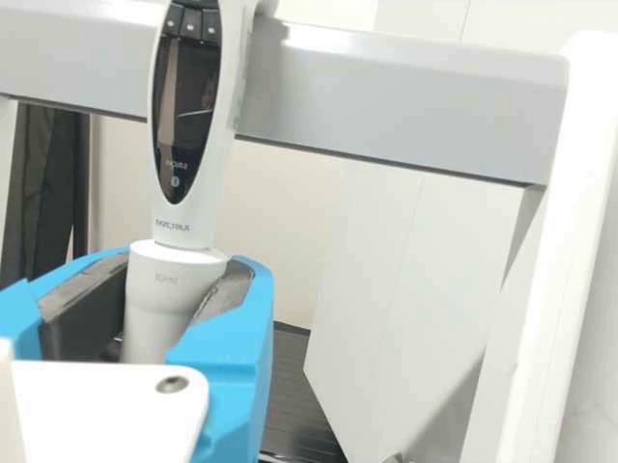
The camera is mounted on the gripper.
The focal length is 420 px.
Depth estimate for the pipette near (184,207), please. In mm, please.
113
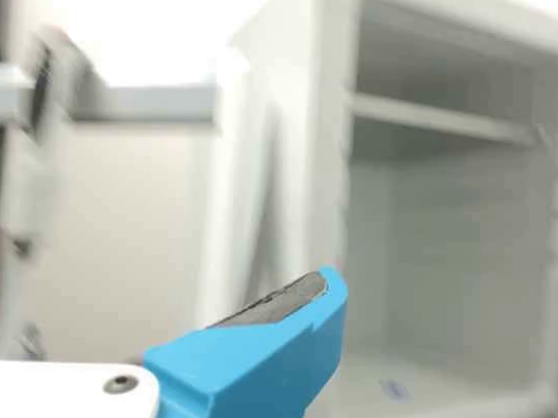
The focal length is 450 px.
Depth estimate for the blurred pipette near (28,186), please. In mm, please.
369
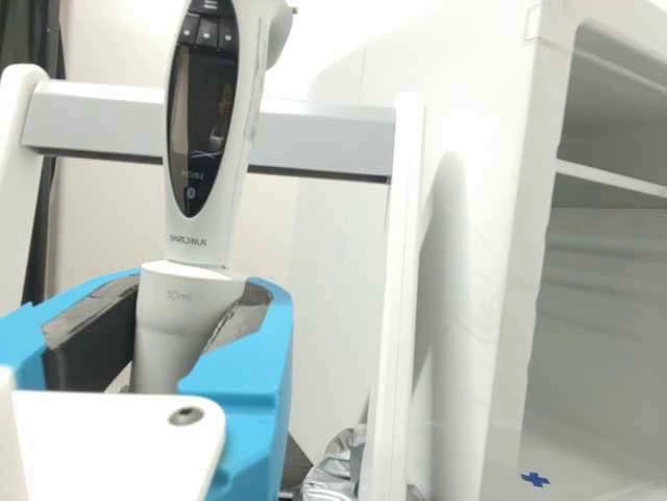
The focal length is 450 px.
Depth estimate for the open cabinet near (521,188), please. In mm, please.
282
